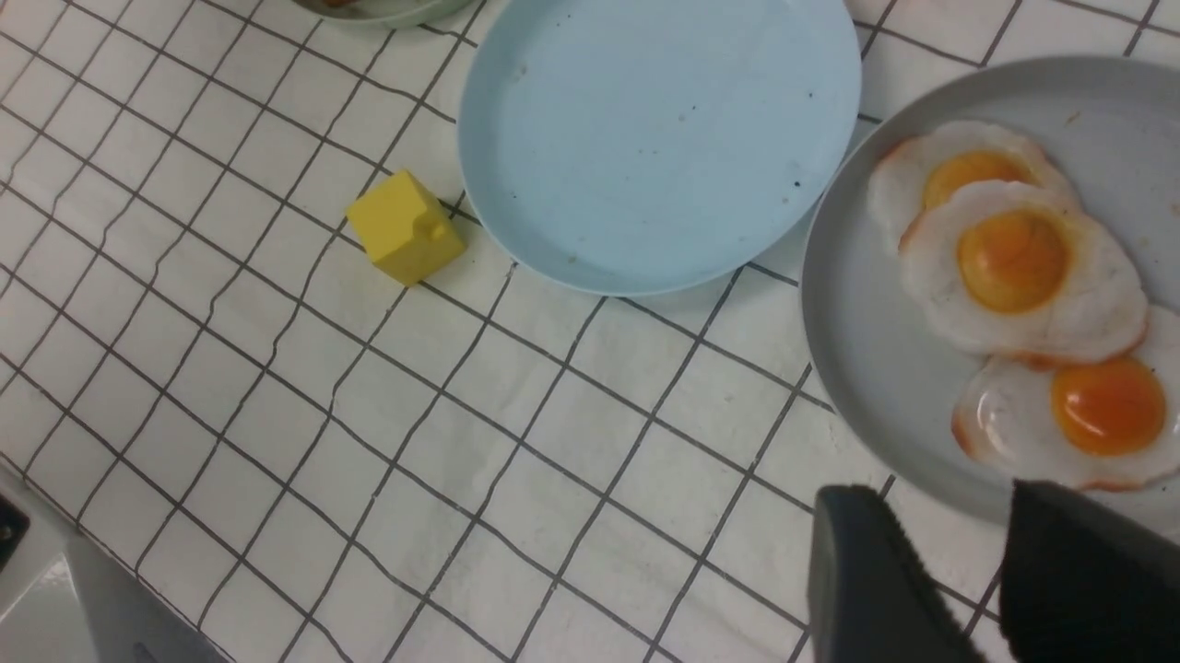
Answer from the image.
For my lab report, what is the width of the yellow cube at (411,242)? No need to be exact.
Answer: About 4cm.
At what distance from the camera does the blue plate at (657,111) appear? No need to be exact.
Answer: About 40cm.
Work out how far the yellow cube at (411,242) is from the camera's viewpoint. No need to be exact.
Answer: About 38cm.
